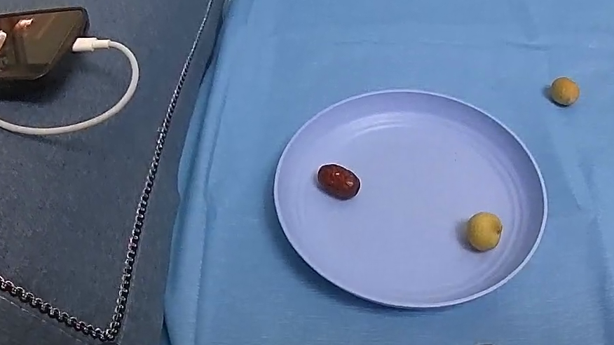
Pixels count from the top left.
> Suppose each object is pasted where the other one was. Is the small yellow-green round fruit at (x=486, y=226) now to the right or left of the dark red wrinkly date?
Left
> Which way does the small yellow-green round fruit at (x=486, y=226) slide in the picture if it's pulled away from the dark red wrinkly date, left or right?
Right
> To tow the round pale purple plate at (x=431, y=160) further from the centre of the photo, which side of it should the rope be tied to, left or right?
Right
